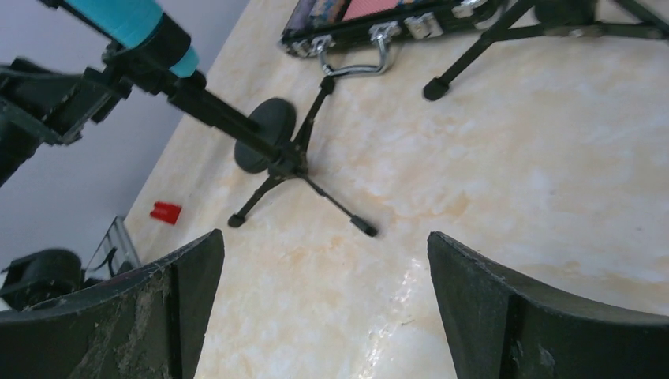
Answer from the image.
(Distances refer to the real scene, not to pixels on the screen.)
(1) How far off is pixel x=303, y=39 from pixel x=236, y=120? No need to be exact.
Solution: 0.18 meters
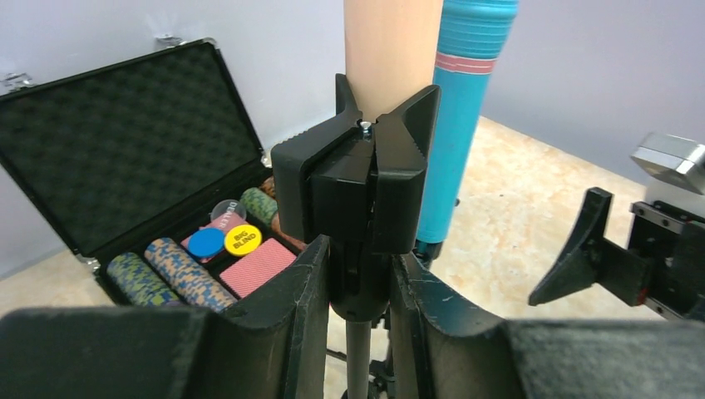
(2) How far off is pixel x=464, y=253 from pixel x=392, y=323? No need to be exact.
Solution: 0.44 meters
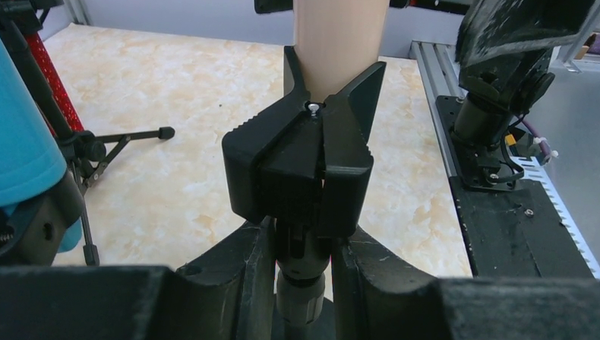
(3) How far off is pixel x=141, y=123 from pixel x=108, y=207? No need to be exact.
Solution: 0.15 meters
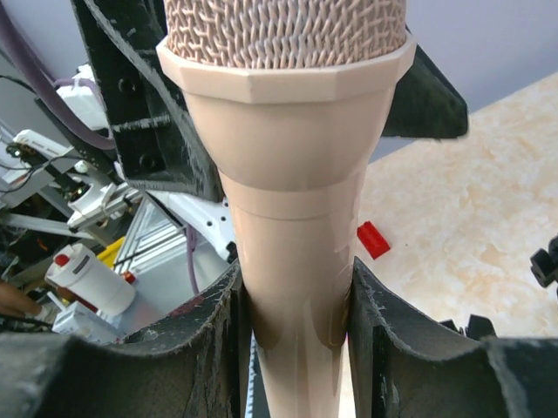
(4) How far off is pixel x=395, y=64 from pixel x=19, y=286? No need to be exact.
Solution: 3.45 meters
